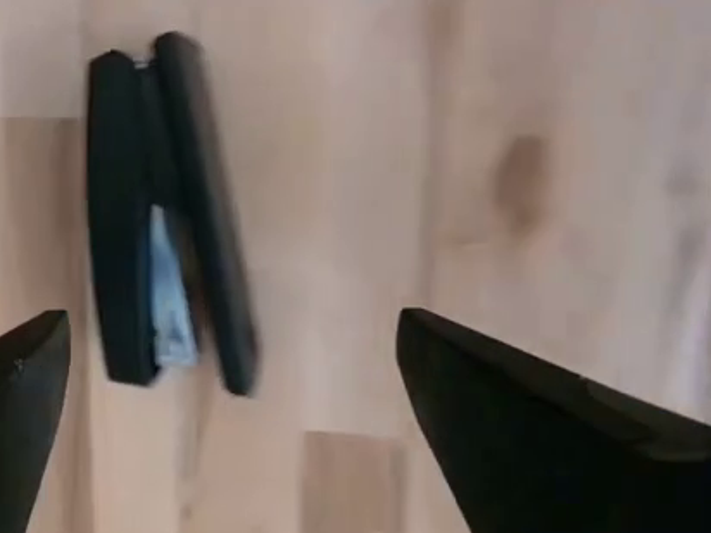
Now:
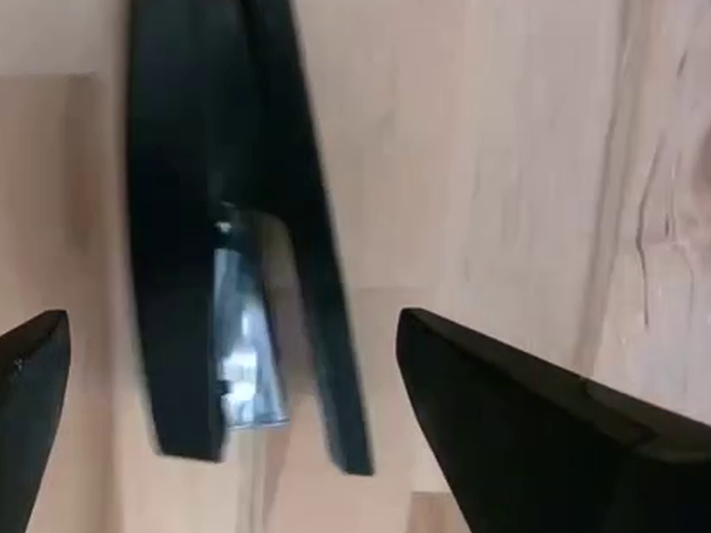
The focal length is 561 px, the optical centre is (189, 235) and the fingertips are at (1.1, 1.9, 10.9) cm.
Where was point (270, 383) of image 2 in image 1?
[183, 331]
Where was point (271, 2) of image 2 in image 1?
[174, 78]
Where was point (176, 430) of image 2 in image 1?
[120, 363]
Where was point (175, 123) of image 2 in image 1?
[117, 154]
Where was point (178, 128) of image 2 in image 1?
[119, 158]
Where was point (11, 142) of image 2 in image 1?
[19, 163]
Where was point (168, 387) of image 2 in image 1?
[114, 334]
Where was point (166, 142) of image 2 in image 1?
[112, 167]
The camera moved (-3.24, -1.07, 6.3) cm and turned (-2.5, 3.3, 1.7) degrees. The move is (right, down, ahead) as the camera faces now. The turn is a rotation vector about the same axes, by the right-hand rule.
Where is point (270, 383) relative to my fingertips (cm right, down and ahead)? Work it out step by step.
In image 1: (183, 331)
Lens distortion: small
With the camera's turn undone = (183, 331) rotated by (2.5, -3.3, -1.7) degrees = (153, 307)
Parallax in x = 153 - 270 = -117 px
Pixels from centre = 153 - 189 = -36 px
Depth = (focal length * move right - pixels from centre * move ahead) / parallax = (561 * (-3.24) - (-36) * 6.3) / (-117) = (-1817.64 - (-226.8)) / (-117) = -1590.84 / (-117) = 13.6 cm
Right of the camera = (x - centre x) * depth / focal length = (270 - 189) * 13.6 / 561 = 2.0 cm
Down from the camera = (y - centre y) * depth / focal length = (383 - 235) * 13.6 / 561 = 3.6 cm
From the fingertips = (right, down, depth) - fingertips = (2.0, 3.6, 13.6) - (1.1, 1.9, 10.9) = (0.9, 1.7, 2.7) cm
Is that point where the fingertips would close? no
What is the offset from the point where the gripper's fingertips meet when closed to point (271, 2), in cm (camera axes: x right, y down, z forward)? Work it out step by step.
In image 1: (174, 78)
Lens distortion: small
With the camera's turn undone = (174, 78) rotated by (2.5, -3.3, -1.7) degrees = (136, 52)
Parallax in x = 136 - 271 = -135 px
Pixels from centre = 136 - 189 = -53 px
Depth = (focal length * move right - pixels from centre * move ahead) / parallax = (561 * (-3.24) - (-53) * 6.3) / (-135) = (-1817.64 - (-333.9)) / (-135) = -1483.74 / (-135) = 11.0 cm
Right of the camera = (x - centre x) * depth / focal length = (271 - 189) * 11.0 / 561 = 1.6 cm
Down from the camera = (y - centre y) * depth / focal length = (2 - 235) * 11.0 / 561 = -4.6 cm
From the fingertips = (right, down, depth) - fingertips = (1.6, -4.6, 11.0) - (1.1, 1.9, 10.9) = (0.5, -6.5, 0.1) cm
Is that point where the fingertips would close? no
